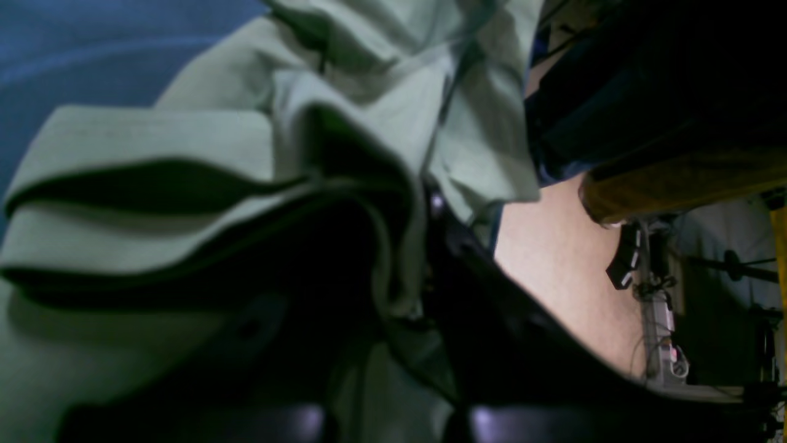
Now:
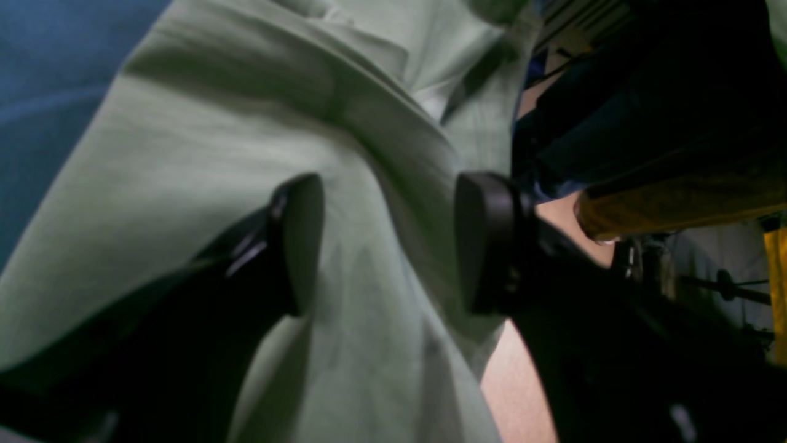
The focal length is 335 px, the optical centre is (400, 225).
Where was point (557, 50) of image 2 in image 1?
[560, 27]
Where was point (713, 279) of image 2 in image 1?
[720, 259]
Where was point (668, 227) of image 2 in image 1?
[675, 206]
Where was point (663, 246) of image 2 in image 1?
[670, 228]
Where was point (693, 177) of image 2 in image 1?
[699, 155]
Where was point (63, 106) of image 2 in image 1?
[79, 62]
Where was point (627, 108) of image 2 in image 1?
[633, 83]
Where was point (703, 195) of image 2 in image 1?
[710, 172]
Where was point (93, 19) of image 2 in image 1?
out of view
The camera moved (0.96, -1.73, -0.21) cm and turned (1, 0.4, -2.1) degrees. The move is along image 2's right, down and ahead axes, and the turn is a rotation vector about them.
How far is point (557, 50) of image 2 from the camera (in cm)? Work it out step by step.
Same point in image 1: (560, 27)
Lens distortion: small
Corrected for the turn = (560, 27) rotated by (-1, -0.4, 2.1) degrees = (563, 41)
Parallax in y = 41 - 50 = -9 px, too small to triangulate
Estimated depth ≈ 67.8 cm
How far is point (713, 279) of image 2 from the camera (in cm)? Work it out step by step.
Same point in image 1: (720, 259)
Lens distortion: small
Corrected for the turn = (720, 259) rotated by (-1, -0.4, 2.1) degrees = (715, 276)
Parallax in y = 276 - 279 = -3 px, too small to triangulate
Estimated depth ≈ 208.6 cm
